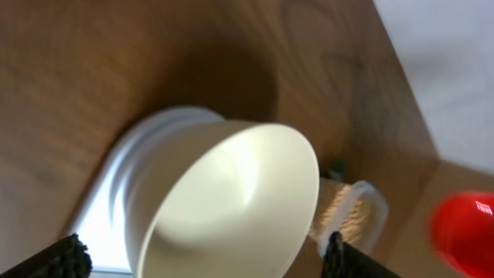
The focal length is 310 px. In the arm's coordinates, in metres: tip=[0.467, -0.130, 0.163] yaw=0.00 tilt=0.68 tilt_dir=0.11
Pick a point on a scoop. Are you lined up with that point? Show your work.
Scoop: pixel (467, 232)
Where the gripper would land if lowered straight down: (59, 125)
Gap right in the picture ≈ 0.224 m
Gap up in the picture ≈ -0.076 m
Picture right, in the arm's axes = (cos(yaw), sin(yaw)) = (cos(0.00), sin(0.00)) = (1.000, 0.000)
Picture up, in the arm's axes = (-sin(yaw), cos(yaw)) = (0.000, 1.000)
Move = gap right · picture right + gap up · picture up = 0.224 · (1.000, 0.000) + (-0.076) · (0.000, 1.000) = (0.224, -0.076) m
Target = tip + move = (0.467, -0.130) + (0.224, -0.076) = (0.691, -0.206) m
Length of the move = √(0.224² + (-0.076)²) = 0.237 m
Lined up (within 0.02 m)? 0.237 ≥ 0.02, so no
